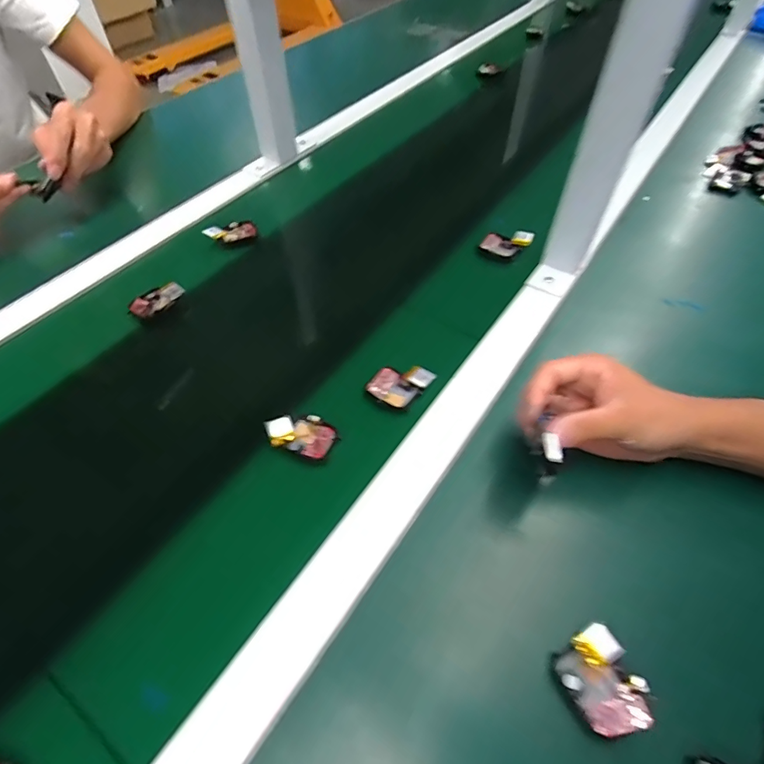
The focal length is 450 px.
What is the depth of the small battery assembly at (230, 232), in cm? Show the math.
Opposite edges: (203, 234), (255, 224)
Physical size ≈ 6.6 cm
Apparent size = sqrt((255 - 203)^2 + (234 - 224)^2) = 53 px
Distance = focal length * physical size / apparent size = 450 * 6.6 / 53 = 56.0 cm
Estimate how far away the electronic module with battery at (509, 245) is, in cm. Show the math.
Opposite edges: (477, 246), (532, 242)
Physical size ≈ 6.5 cm
Apparent size = sqrt((532 - 477)^2 + (246 - 242)^2) = 55 px
Distance = focal length * physical size / apparent size = 450 * 6.5 / 55 = 53.2 cm
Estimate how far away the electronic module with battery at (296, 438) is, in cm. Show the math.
Opposite edges: (265, 421), (332, 446)
Physical size ≈ 6.0 cm
Apparent size = sqrt((332 - 265)^2 + (446 - 421)^2) = 72 px
Distance = focal length * physical size / apparent size = 450 * 6.0 / 72 = 37.5 cm
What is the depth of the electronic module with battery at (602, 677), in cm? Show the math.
Opposite edges: (576, 633), (645, 730)
Physical size ≈ 7.2 cm
Apparent size = sqrt((645 - 576)^2 + (730 - 633)^2) = 119 px
Distance = focal length * physical size / apparent size = 450 * 7.2 / 119 = 27.2 cm
